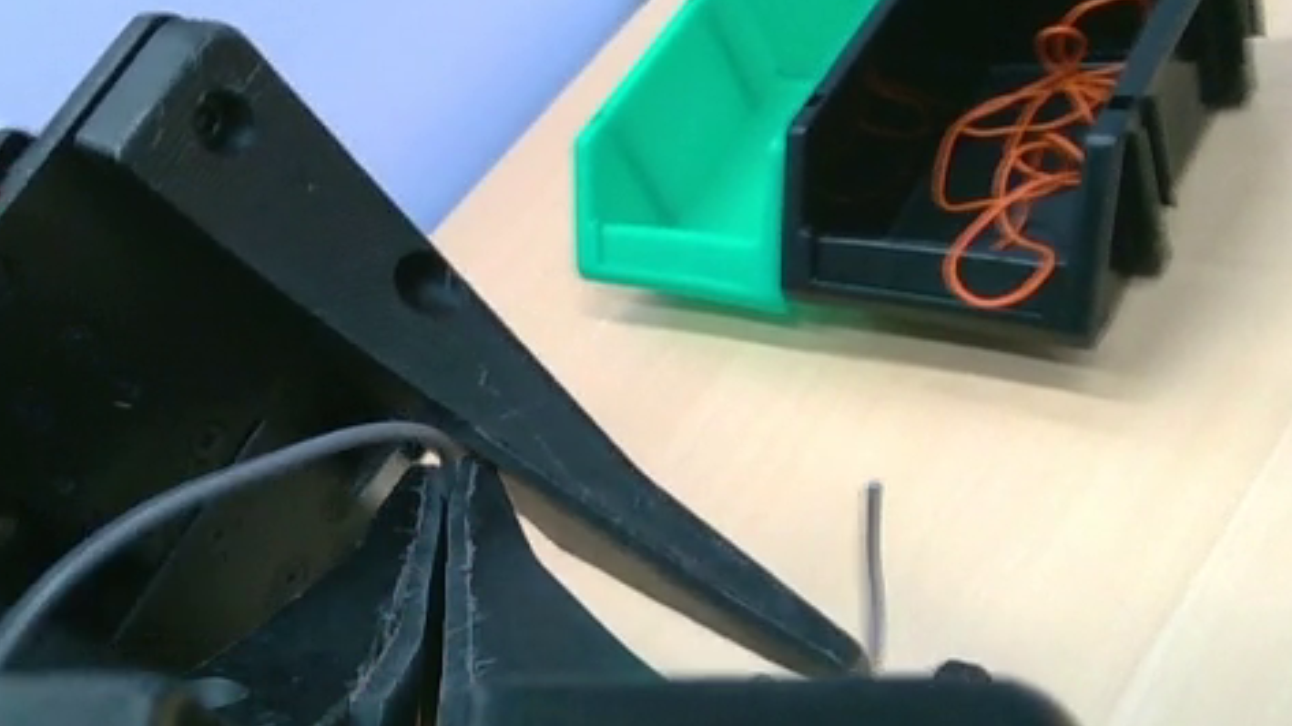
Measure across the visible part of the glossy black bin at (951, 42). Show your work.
Physical size ≈ 13.3 cm
Edge pixels: (843, 54), (1208, 120)
Apparent size = √((1208 - 843)² + (120 - 54)²) = 371 px
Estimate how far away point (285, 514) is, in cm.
15.5
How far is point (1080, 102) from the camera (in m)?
0.432
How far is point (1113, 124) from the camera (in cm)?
32.8
